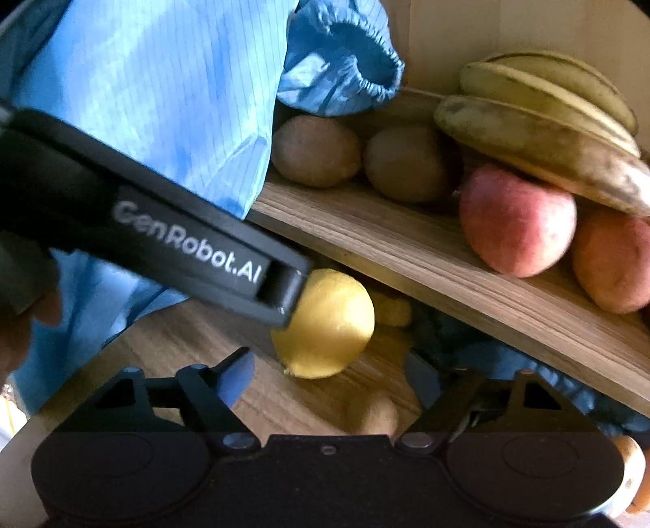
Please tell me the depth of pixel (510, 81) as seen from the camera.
10.6 centimeters
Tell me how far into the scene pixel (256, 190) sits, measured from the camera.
17.6 centimeters
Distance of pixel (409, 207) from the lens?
17.6 centimeters
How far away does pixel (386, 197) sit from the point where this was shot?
18.4 centimeters
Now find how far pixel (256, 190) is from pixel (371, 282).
9.0 centimeters
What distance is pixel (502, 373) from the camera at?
12.0 centimeters
